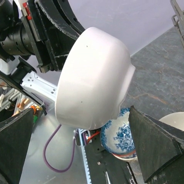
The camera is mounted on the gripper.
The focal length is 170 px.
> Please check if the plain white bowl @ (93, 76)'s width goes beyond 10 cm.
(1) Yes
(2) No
2
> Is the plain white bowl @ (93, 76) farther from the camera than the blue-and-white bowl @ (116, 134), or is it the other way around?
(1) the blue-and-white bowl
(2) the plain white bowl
1
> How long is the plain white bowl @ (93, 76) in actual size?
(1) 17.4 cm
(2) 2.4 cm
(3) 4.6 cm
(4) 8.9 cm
4
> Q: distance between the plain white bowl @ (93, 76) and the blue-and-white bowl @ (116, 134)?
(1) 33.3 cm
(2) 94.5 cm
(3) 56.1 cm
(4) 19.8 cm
1
